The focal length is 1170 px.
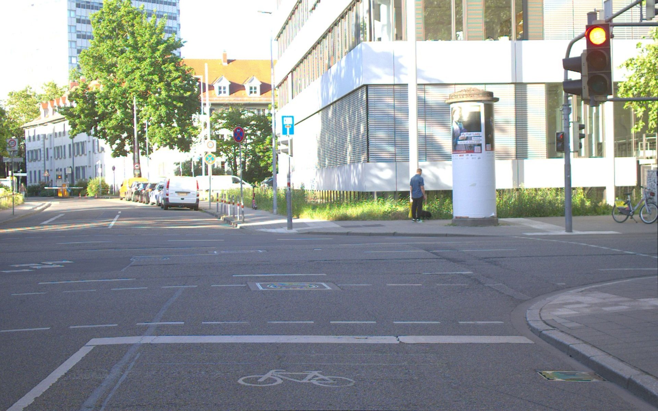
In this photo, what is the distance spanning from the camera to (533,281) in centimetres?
1770

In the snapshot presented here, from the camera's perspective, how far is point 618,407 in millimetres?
8336

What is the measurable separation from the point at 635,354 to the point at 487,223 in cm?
2596

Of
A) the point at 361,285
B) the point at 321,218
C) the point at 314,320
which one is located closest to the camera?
the point at 314,320

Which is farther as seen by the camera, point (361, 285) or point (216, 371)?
point (361, 285)

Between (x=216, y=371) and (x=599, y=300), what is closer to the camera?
(x=216, y=371)

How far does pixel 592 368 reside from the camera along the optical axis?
10114 millimetres

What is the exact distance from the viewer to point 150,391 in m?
8.64

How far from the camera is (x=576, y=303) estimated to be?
14662 millimetres

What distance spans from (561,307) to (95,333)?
5.68 meters

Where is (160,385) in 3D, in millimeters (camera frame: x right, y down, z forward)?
(-1270, 1392, 8946)

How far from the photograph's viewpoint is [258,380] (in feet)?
30.1

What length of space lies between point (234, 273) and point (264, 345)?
7.89 metres

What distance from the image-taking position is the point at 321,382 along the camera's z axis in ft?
30.0

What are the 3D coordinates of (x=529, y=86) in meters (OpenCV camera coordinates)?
(8.24, -4.64, 47.67)

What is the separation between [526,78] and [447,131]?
3.88 metres

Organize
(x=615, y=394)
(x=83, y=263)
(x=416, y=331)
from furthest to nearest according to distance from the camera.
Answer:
1. (x=83, y=263)
2. (x=416, y=331)
3. (x=615, y=394)

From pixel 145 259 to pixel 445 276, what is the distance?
7094mm

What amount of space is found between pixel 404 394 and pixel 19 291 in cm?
997

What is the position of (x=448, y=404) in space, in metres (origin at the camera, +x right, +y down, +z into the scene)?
(0.86, 1.43, 8.30)

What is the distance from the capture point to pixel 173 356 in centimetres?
1049

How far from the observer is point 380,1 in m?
47.1
